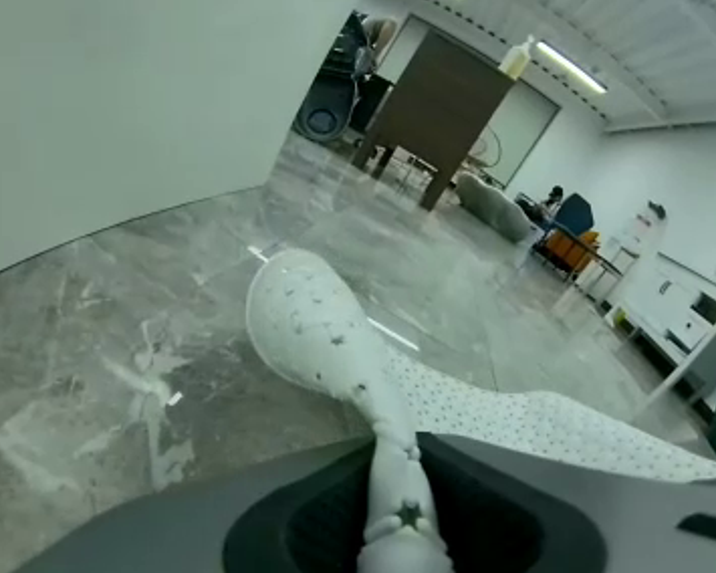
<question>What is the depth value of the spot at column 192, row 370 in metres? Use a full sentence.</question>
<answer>Seen from the camera, the spot at column 192, row 370 lies at a depth of 0.23m.</answer>
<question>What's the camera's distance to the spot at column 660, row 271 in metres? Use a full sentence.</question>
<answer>In camera coordinates, the spot at column 660, row 271 has a depth of 1.74m.</answer>
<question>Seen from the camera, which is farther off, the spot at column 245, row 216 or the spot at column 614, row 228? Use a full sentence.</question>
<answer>In this photo, of the spot at column 245, row 216 and the spot at column 614, row 228, the more distant one is the spot at column 614, row 228.</answer>
